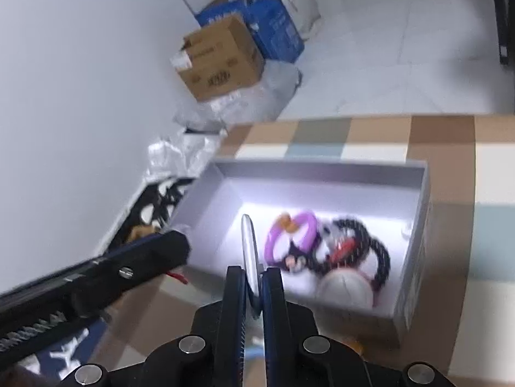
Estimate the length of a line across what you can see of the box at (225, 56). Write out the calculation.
True size ≈ 28.6 cm
Opposite edges: (183, 80), (254, 41)
Size in pixels = √((254 - 183)² + (80 - 41)²) = 81 px
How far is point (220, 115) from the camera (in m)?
1.116
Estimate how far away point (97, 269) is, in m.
0.116
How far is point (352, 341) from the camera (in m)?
0.188
